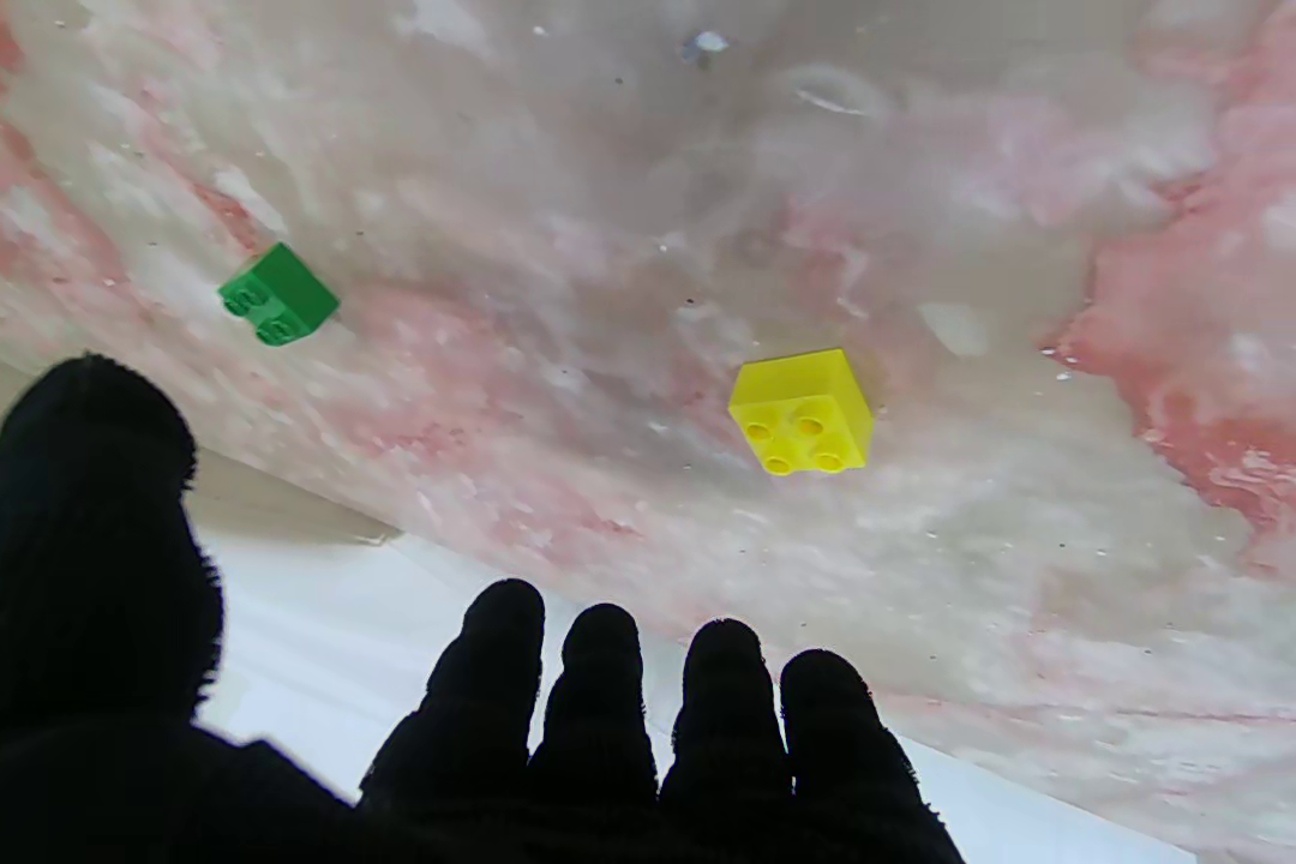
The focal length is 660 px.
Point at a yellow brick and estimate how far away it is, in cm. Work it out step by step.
Position in the image: (802, 412)
Opposite edges: (739, 426), (867, 405)
Size in the image = sqrt((867 - 739)**2 + (426 - 405)**2) = 130 px
Physical size ~ 3.8 cm
Depth = focal length * physical size / size in the image = 660 * 3.8 / 130 = 19.3 cm
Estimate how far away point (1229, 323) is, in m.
0.15
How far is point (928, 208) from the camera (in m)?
0.16
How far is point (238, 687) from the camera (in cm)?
38.5
